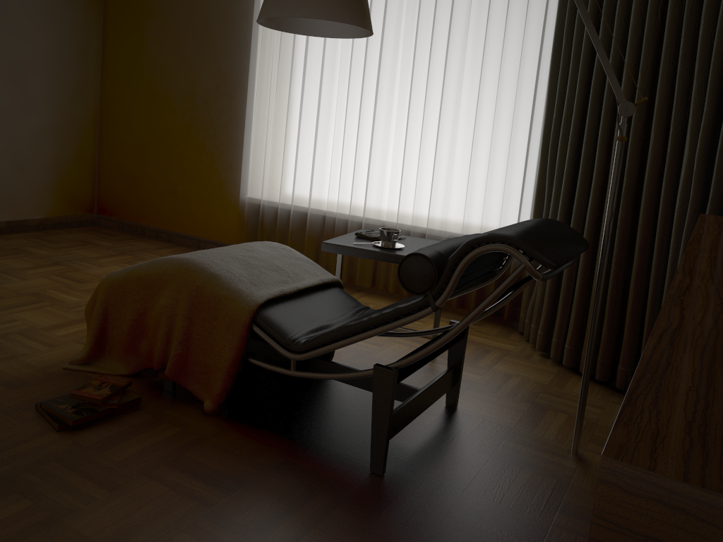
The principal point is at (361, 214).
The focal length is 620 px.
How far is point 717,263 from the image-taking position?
91cm

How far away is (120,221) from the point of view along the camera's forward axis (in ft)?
17.4

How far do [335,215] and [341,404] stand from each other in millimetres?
1909

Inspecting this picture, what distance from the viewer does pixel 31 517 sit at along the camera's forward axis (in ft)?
5.16

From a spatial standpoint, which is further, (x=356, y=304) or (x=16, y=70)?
(x=16, y=70)

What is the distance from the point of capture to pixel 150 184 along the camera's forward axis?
5.10m

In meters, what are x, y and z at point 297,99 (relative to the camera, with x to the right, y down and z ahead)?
(-0.43, -0.78, 4.22)

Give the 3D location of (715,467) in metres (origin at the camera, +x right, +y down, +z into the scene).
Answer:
(0.17, 0.12, 0.30)

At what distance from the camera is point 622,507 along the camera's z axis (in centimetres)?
30

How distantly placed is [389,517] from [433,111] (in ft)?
8.26

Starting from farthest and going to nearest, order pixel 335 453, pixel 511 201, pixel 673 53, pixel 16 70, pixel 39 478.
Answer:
pixel 16 70
pixel 511 201
pixel 673 53
pixel 335 453
pixel 39 478

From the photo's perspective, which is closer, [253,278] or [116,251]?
[253,278]

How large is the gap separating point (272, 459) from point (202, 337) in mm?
529

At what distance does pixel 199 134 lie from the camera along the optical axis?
15.7 feet

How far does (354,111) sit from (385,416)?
2474 mm

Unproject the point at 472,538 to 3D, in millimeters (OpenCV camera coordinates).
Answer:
(295, 858, 1654)

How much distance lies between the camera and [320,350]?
6.62 ft

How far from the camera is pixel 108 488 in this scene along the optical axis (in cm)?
172

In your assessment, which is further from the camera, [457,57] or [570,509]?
[457,57]

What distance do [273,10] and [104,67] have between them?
3586 millimetres

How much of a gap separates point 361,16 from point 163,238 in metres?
3.33

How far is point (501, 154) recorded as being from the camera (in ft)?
11.7

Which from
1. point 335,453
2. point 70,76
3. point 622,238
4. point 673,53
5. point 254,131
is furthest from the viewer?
point 70,76
